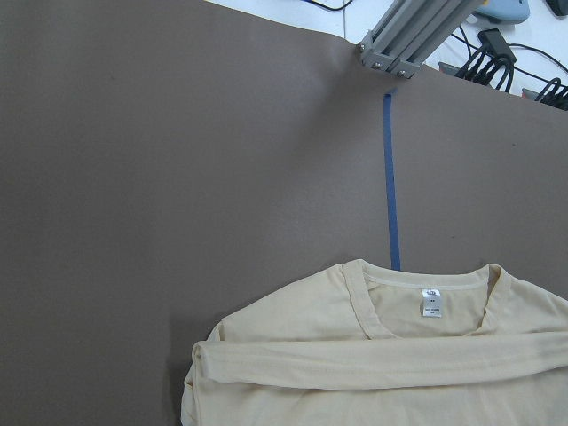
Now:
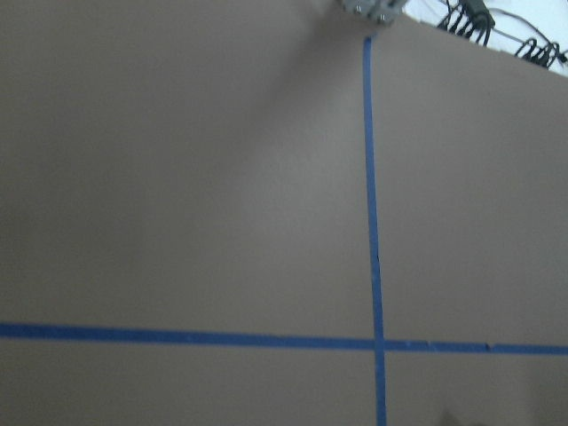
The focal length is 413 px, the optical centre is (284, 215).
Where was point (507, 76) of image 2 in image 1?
[532, 124]
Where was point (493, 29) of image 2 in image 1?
[516, 68]
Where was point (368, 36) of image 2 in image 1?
[388, 91]
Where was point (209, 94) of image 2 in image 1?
[227, 164]
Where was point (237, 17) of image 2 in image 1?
[255, 80]
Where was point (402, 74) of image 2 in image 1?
[423, 129]
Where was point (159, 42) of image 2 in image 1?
[176, 112]
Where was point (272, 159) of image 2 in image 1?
[290, 229]
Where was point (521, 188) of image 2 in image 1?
[549, 244]
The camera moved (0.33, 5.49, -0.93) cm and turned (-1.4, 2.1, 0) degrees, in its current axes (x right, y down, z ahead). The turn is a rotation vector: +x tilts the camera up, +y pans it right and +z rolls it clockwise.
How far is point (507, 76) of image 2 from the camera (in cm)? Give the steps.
Same point in image 1: (532, 124)
Lens distortion: small
Corrected for the turn = (532, 124) rotated by (1.4, -2.1, 0) degrees = (513, 115)
Parallax in y = 115 - 76 = 39 px
Pixels from centre = 115 - 215 = -100 px
Depth = (focal length * move down - pixels from centre * move ahead) / parallax = (413 * 5.49 - (-100) * (-0.93)) / 39 = (2267.37 - 93) / 39 = 2174.37 / 39 = 55.8 cm
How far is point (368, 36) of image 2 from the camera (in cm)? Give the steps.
Same point in image 1: (388, 91)
Lens distortion: small
Corrected for the turn = (388, 91) rotated by (1.4, -2.1, 0) degrees = (373, 81)
Parallax in y = 81 - 36 = 45 px
Pixels from centre = 81 - 215 = -134 px
Depth = (focal length * move down - pixels from centre * move ahead) / parallax = (413 * 5.49 - (-134) * (-0.93)) / 45 = (2267.37 - 124.62) / 45 = 2142.75 / 45 = 47.6 cm
